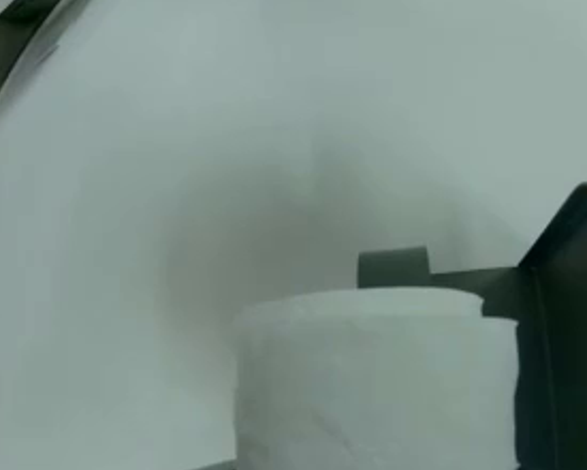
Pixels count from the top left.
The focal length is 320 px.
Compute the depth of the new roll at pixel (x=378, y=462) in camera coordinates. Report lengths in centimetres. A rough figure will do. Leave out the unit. 5
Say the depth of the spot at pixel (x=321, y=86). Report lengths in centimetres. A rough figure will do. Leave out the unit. 27
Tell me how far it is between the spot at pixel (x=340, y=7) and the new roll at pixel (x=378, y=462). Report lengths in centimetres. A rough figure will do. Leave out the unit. 38
